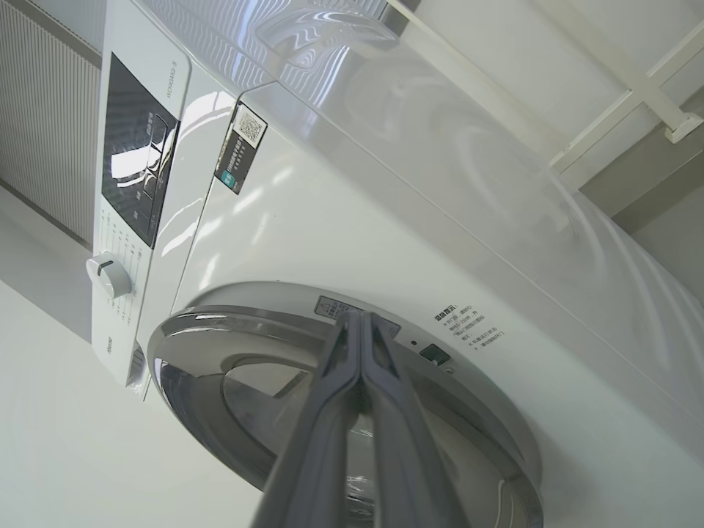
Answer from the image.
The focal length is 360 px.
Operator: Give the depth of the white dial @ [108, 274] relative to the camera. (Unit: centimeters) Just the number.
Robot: 40
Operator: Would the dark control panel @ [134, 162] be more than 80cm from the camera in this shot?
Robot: No.
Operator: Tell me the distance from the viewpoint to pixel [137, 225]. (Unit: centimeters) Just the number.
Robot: 36
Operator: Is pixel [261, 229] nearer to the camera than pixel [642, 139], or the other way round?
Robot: pixel [261, 229]
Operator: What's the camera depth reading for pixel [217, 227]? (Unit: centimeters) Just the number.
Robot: 31
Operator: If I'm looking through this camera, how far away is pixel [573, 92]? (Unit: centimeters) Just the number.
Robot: 89
